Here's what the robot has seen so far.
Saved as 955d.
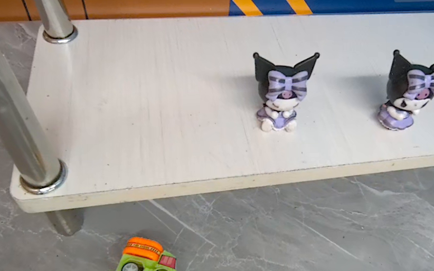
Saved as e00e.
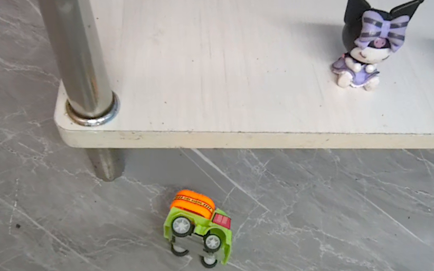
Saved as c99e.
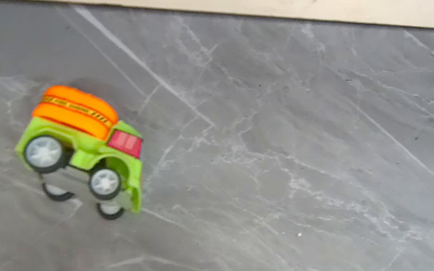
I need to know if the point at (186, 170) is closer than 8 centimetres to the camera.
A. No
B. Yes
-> A.
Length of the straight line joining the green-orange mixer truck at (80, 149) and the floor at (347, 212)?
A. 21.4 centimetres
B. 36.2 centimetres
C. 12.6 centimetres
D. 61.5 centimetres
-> C.
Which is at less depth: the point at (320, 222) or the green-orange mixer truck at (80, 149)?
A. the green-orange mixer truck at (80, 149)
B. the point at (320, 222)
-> A.
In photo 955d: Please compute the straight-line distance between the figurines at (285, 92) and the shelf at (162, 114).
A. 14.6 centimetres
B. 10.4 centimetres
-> B.
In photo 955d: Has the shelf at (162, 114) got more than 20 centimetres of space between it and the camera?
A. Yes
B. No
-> A.
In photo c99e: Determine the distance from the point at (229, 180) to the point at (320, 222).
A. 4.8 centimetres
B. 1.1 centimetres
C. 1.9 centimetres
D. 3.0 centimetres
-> A.
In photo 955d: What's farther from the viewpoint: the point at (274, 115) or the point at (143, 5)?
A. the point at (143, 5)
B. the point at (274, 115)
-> A.
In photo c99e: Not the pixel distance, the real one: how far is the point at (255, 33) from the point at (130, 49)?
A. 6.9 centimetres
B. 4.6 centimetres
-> A.
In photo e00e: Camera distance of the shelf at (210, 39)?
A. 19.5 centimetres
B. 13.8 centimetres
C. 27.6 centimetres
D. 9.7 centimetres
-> C.
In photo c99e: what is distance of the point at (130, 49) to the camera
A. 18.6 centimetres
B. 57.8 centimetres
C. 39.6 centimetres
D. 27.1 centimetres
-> A.
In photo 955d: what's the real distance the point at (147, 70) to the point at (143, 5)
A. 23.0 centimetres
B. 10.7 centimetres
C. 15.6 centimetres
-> A.
